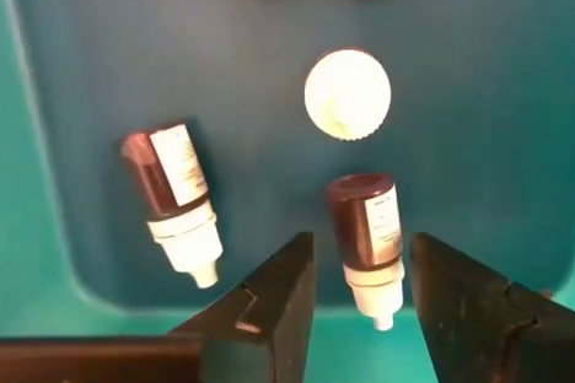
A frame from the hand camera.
Query: Fingertips to the white cap at (347, 87), what's the distance? Answer in mm. A rough figure will do. Say it as you would aloud.
Result: Fifty millimetres.
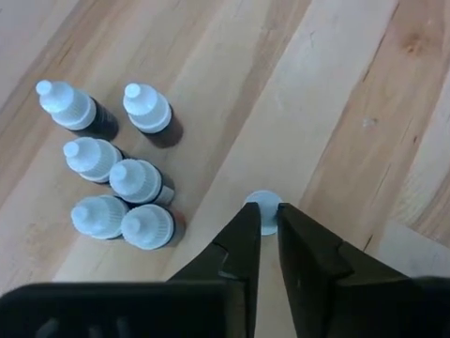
Query: Fingertips to the small white-capped bottle at (79, 113), what's the distance? Answer in mm. A rough figure will do. Say it as you would aloud.
Result: Ninety-five millimetres.
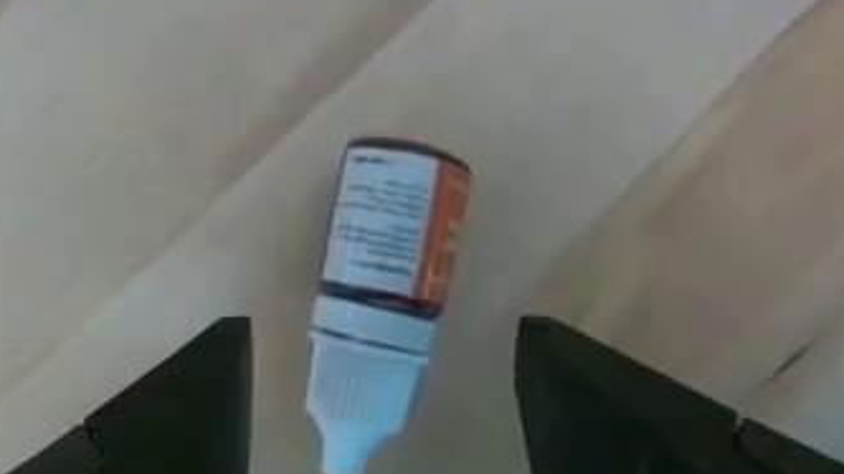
Query: Fingertips to the small bottle at (404, 178), what's the distance? Answer in mm. A rough figure will do. Say it as you would aloud.
Result: Twenty-six millimetres.
